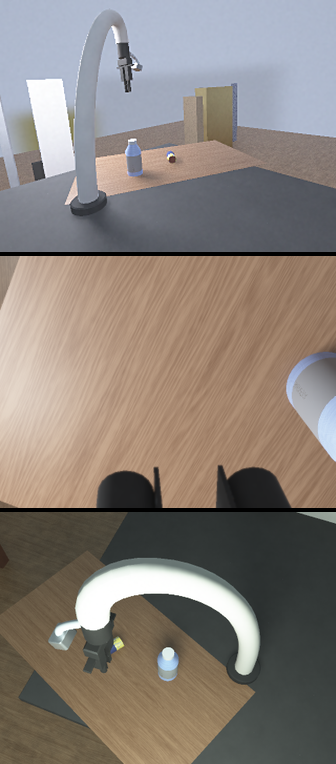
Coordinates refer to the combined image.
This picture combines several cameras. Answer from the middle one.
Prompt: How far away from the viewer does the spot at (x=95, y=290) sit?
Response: roughly 37.5 centimeters

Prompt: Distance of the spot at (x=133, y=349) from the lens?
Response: roughly 39.2 centimeters

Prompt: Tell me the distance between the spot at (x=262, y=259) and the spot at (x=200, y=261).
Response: roughly 4.4 centimeters

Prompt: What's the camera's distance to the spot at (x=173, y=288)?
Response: roughly 37.9 centimeters

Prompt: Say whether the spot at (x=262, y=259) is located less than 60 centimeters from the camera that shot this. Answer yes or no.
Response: yes

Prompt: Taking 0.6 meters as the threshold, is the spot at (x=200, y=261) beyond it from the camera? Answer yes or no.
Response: no

